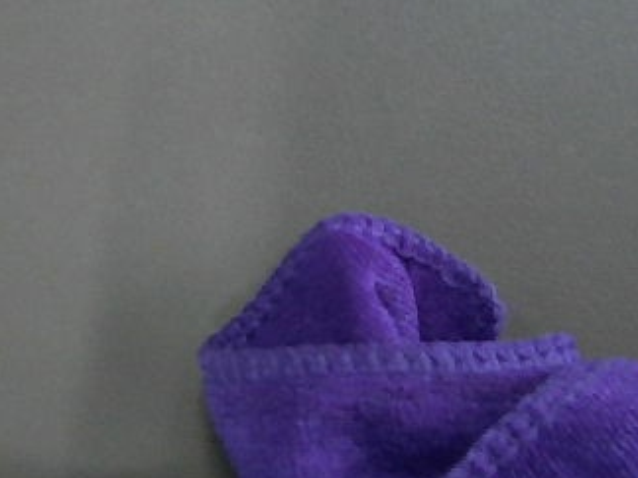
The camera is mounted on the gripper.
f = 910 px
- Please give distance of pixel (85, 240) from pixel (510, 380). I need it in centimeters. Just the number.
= 8.8
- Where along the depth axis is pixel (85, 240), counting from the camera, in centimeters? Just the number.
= 18.3
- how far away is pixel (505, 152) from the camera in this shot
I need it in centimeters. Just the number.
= 17.2
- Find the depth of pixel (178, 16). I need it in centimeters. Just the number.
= 18.1
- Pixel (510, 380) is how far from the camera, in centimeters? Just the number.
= 14.5
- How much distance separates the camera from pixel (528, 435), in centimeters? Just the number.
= 13.6
